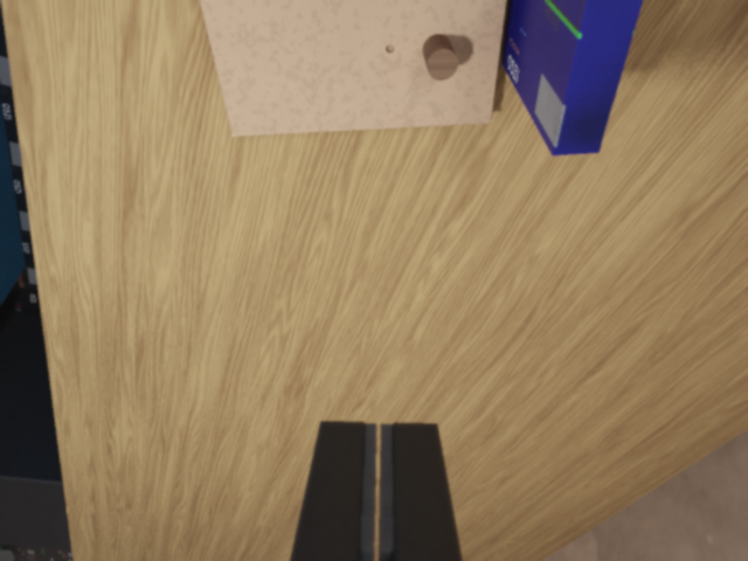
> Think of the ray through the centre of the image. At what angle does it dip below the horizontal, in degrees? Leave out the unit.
46
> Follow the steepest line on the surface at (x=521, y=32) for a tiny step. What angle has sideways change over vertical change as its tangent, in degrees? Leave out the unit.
0
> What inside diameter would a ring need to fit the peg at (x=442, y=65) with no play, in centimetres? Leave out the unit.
1.6
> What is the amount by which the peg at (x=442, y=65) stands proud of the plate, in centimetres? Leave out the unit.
2.2
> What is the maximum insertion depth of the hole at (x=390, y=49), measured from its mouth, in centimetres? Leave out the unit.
0.3
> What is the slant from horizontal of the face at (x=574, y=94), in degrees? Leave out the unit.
1
